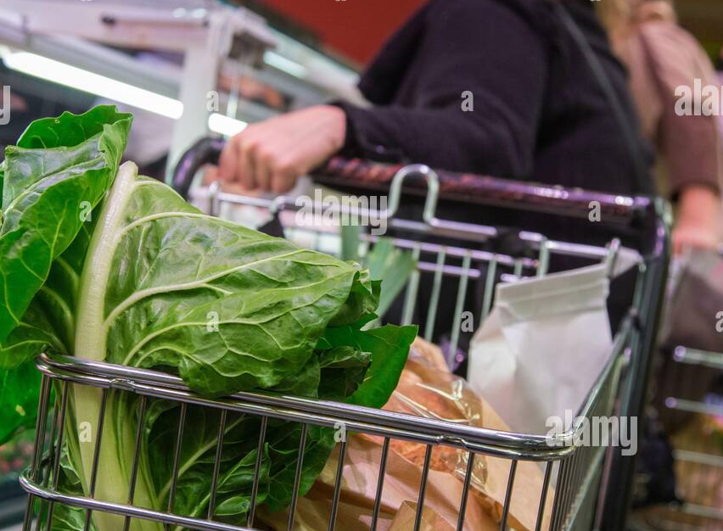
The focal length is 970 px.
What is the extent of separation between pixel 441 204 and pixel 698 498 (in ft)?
4.37

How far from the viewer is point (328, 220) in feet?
5.85

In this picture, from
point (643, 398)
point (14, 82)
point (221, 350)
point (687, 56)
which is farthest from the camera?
point (687, 56)

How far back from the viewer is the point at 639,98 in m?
3.14

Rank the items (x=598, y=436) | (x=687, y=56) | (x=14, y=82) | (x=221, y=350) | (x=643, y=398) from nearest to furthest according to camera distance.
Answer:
(x=221, y=350)
(x=598, y=436)
(x=643, y=398)
(x=14, y=82)
(x=687, y=56)

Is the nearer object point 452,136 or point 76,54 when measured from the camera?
point 452,136

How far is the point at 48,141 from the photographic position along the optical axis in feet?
2.56

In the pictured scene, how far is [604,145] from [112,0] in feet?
3.29

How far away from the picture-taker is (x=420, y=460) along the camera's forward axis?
36.6 inches

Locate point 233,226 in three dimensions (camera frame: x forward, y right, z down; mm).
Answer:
(771, -102, -31)

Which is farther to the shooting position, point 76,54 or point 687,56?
point 687,56

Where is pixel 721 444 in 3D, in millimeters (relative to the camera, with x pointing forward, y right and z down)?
(2586, 950, 473)

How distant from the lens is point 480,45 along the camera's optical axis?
1692mm

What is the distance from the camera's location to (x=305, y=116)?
1.34 m

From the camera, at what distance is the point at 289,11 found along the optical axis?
6.38m

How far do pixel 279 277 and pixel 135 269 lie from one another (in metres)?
0.12

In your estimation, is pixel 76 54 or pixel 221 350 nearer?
pixel 221 350

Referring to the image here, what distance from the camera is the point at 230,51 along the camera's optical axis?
197cm

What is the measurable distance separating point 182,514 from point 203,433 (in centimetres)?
7

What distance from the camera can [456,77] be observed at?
5.47 ft

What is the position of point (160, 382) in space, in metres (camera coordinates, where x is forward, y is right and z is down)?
(0.73, -0.15, 0.09)

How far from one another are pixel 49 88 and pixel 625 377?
1294 mm

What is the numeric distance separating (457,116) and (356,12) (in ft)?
20.1
